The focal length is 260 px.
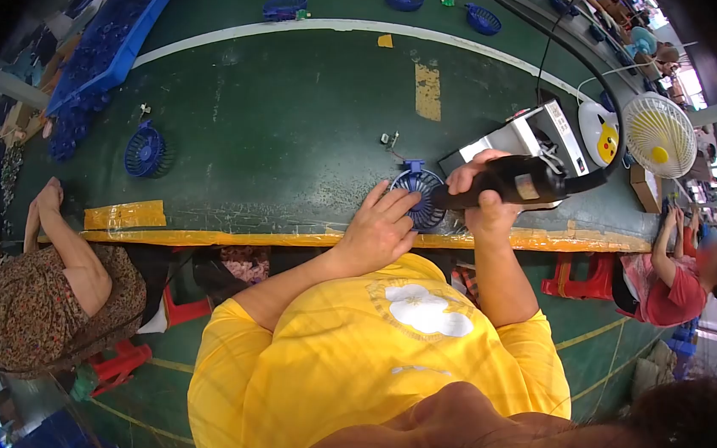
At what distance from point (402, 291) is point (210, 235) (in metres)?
0.30

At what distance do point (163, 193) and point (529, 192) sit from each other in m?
0.50

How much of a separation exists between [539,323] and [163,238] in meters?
0.61

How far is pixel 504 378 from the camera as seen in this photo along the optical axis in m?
0.20

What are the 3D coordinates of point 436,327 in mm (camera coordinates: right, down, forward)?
(86, 112, 260)

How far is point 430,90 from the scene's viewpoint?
400 mm

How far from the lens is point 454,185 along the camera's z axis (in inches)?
10.40

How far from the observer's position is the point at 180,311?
0.62 metres

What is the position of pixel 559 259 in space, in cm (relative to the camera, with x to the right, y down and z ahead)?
(99.3, 14.9, 100.1)

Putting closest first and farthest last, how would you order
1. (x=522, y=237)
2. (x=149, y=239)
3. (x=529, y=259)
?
(x=149, y=239) < (x=522, y=237) < (x=529, y=259)

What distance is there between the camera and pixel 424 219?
1.288 feet

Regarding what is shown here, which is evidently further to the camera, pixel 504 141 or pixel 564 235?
pixel 564 235

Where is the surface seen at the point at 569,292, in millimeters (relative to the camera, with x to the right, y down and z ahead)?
(1063, 309, 962)

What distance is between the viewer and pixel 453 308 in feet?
0.90

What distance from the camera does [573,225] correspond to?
0.42m

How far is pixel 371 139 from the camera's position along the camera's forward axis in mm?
395

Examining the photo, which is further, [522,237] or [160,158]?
[522,237]

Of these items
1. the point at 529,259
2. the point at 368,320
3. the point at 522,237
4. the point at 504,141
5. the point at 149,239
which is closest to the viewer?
the point at 368,320

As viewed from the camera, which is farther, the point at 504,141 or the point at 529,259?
the point at 529,259

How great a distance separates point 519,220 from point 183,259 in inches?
47.66

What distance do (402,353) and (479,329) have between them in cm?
9.2

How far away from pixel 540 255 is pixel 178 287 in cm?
170.3

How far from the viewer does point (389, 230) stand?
13.08 inches
